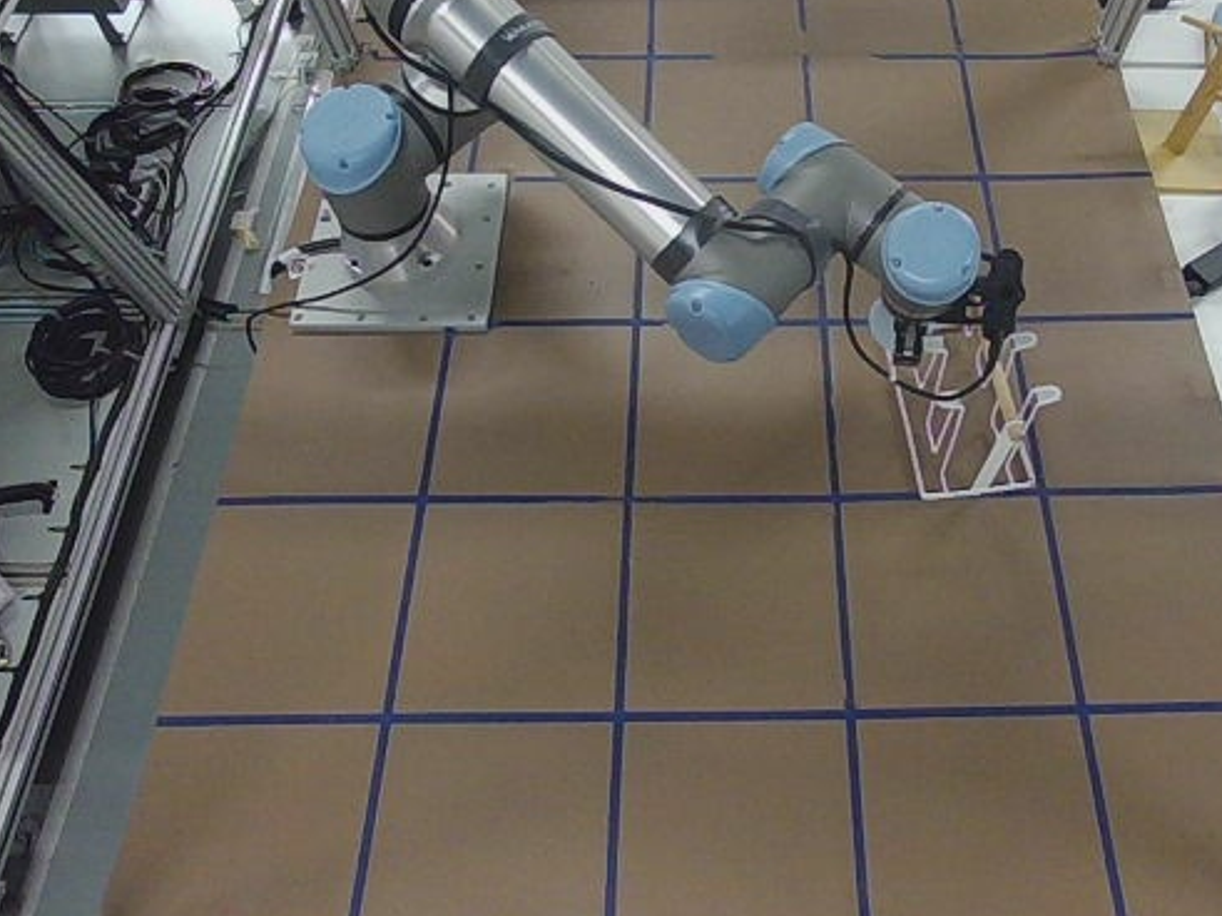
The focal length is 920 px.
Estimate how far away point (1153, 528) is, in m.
1.037
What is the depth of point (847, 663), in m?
0.971
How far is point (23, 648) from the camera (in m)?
1.624
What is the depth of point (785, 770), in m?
0.919
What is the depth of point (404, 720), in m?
0.944
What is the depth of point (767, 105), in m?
1.369
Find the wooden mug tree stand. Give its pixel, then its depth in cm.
(1188, 145), 139.3 cm
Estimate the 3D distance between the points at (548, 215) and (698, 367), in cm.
31.9
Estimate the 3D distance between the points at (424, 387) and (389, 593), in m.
0.259
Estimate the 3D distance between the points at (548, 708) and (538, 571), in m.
0.147
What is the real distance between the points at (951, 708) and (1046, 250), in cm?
61.4
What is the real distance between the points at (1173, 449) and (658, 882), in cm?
74.4
